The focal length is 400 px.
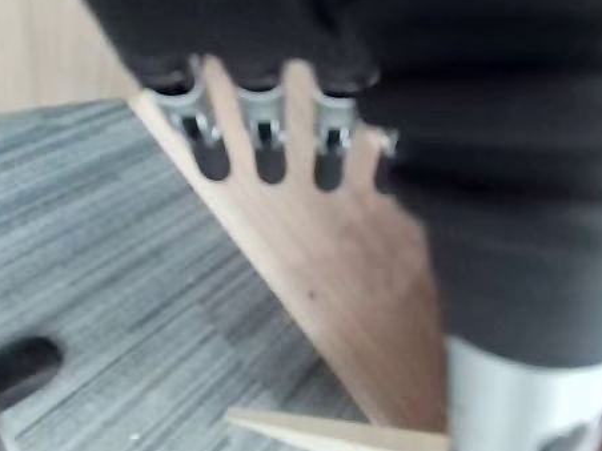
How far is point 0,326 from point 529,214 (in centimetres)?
62.3

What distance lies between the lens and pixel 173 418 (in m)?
0.56

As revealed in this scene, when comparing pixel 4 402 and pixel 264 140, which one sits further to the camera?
pixel 4 402

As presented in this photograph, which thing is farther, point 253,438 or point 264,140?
point 253,438

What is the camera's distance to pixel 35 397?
1.647ft

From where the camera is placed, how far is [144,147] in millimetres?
678

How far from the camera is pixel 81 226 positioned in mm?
593

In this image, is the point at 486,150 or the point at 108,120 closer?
the point at 486,150

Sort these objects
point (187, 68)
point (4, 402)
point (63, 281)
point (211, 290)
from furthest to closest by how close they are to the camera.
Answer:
1. point (211, 290)
2. point (63, 281)
3. point (4, 402)
4. point (187, 68)

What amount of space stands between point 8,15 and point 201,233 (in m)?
0.36

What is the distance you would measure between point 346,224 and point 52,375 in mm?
495

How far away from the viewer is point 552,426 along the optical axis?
0.06 m

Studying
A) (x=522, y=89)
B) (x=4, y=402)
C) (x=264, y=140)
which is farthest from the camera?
(x=4, y=402)

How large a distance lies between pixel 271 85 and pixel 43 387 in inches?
21.50

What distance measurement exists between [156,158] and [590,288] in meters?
0.70

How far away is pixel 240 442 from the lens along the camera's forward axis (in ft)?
1.95

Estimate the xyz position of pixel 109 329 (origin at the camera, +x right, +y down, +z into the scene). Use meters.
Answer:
(-0.265, 0.145, 0.565)

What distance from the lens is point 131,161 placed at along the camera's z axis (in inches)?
25.97

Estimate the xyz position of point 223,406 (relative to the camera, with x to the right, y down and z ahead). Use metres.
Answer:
(-0.119, 0.276, 0.600)

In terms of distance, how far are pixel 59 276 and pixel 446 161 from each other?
0.62 m

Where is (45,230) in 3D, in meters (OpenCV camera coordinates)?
(-0.346, 0.009, 0.569)

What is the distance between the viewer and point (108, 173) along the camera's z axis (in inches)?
25.03

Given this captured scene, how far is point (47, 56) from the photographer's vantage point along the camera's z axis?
0.47 meters
